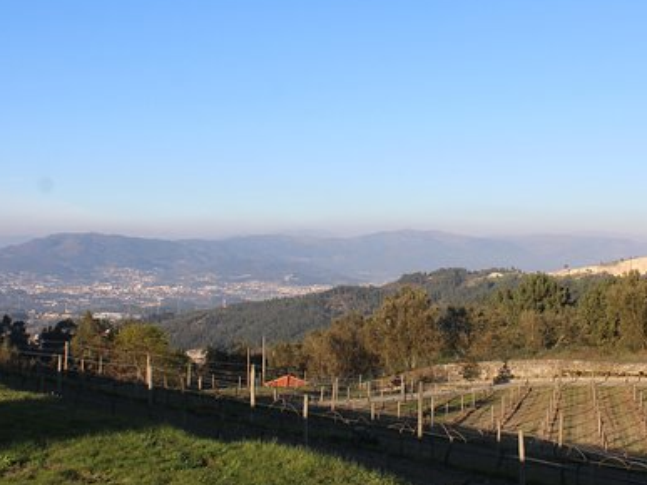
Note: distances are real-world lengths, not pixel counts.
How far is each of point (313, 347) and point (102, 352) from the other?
69.6ft

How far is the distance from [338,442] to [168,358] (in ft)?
110

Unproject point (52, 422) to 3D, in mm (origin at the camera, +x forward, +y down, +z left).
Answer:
(14726, 3478, 5181)

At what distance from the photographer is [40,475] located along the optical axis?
425 inches

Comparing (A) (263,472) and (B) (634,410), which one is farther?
(B) (634,410)

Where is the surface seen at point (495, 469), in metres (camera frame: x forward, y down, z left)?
(18.63, 5.91, -4.49)

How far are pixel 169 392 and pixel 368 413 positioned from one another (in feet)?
26.4

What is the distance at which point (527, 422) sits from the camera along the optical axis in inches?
1293

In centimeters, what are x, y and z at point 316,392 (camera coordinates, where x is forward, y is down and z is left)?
(4618, 944, 33)

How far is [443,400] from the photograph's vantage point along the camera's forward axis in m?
40.1

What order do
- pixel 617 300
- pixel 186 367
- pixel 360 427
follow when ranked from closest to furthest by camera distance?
pixel 360 427
pixel 186 367
pixel 617 300

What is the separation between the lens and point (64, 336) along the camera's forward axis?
2843 inches

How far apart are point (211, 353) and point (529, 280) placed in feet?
116

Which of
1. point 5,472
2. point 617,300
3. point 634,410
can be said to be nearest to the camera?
point 5,472

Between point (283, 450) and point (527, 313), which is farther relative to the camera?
point (527, 313)

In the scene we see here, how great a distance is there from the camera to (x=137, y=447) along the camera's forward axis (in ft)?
42.0

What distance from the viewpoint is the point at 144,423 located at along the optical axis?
1518cm

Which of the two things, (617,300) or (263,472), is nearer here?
(263,472)

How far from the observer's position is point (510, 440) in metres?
23.1

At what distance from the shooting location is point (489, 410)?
35800 mm

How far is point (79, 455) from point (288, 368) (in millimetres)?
57548

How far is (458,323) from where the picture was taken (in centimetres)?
7182

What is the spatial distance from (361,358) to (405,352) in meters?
4.10
